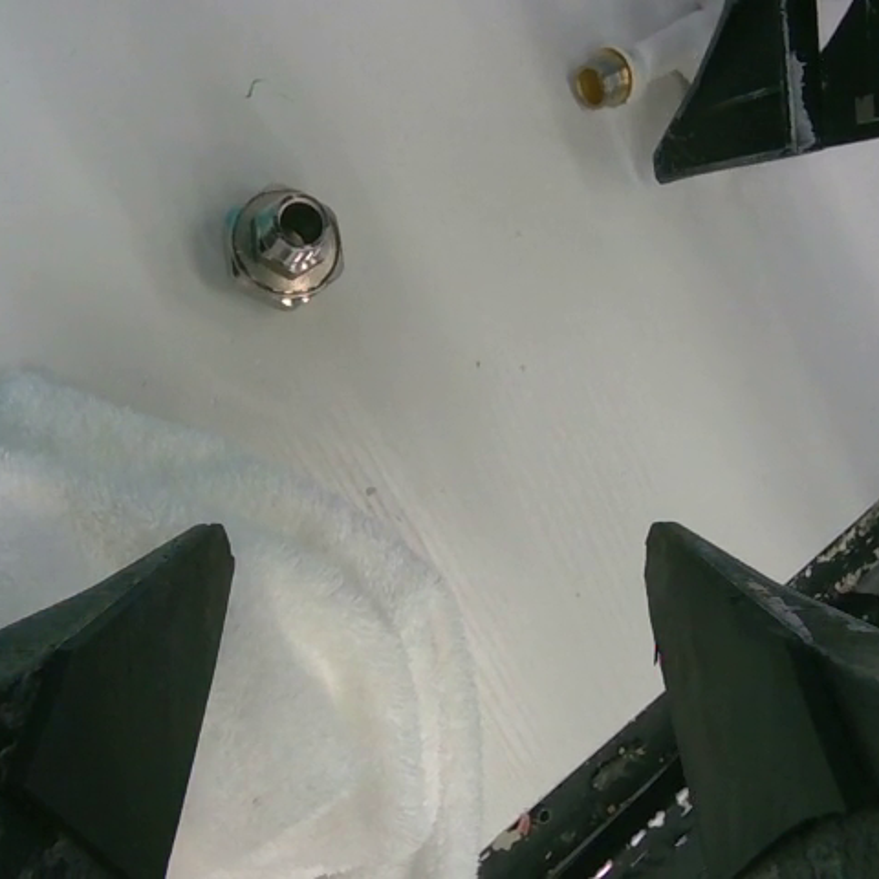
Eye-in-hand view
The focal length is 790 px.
the silver fitting near (x=286, y=238) breadth	3.6 cm
the silver fitting near (x=286, y=238) depth estimate	25.2 cm
